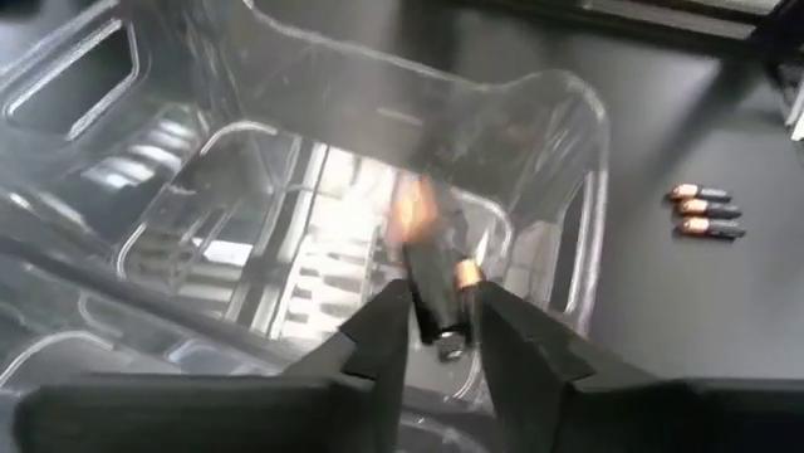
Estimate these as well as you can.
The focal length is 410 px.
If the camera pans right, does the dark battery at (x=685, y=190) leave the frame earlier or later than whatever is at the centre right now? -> later
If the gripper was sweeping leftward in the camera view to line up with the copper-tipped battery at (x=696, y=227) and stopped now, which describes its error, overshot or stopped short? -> overshot
